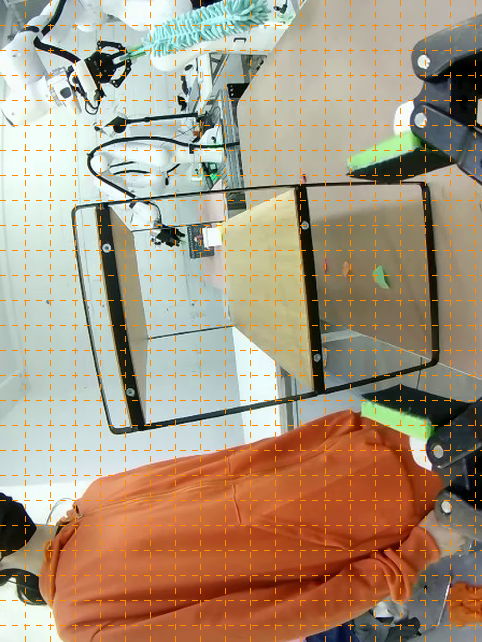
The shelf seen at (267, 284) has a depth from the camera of 0.47 m.
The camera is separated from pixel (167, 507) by 0.56 m.
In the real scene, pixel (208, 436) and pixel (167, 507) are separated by 1.80 m, point to point.
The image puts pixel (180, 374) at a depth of 3.56 m.
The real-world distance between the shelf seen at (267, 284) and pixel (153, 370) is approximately 3.33 m.
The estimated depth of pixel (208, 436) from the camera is 2.31 m.
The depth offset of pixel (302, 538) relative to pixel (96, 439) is -1.87 m.
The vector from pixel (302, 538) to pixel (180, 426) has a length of 2.09 m.
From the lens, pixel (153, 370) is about 3.64 m away.
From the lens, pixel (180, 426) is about 2.49 m away.
